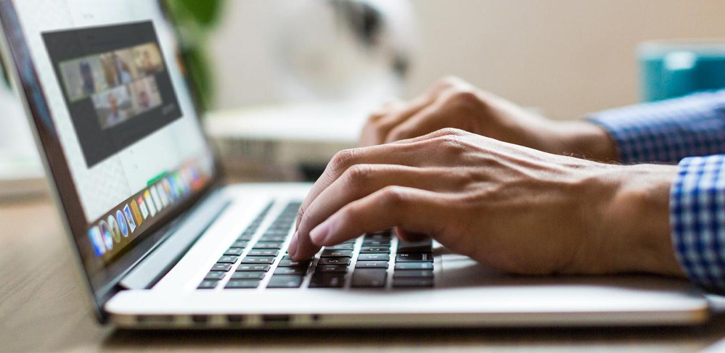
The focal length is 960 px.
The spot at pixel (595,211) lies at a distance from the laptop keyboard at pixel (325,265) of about 13 cm.
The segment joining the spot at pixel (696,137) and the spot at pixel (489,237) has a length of 26 cm.
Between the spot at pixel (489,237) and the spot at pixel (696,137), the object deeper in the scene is the spot at pixel (696,137).
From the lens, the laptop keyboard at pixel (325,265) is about 47 cm away.
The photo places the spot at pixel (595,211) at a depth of 46 cm.
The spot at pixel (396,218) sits 45 cm from the camera.
